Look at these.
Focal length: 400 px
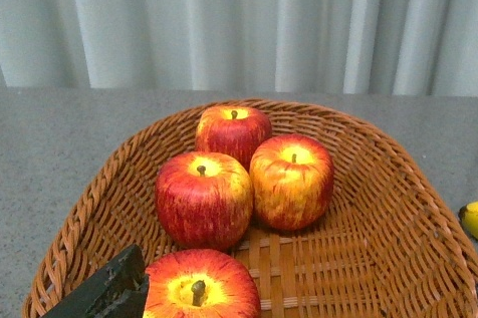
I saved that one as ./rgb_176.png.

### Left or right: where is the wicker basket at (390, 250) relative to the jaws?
Relative to the gripper, the wicker basket at (390, 250) is on the right.

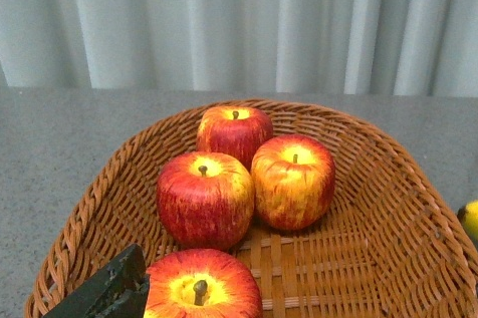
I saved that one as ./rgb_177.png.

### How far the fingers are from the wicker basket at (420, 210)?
The gap from the gripper tips to the wicker basket at (420, 210) is around 194 mm.

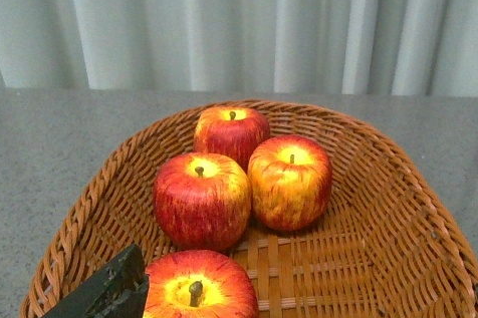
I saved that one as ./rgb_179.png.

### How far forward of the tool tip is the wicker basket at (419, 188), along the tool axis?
Projected onto the approach axis, the distance from the fingertips to the wicker basket at (419, 188) comes to 156 mm.

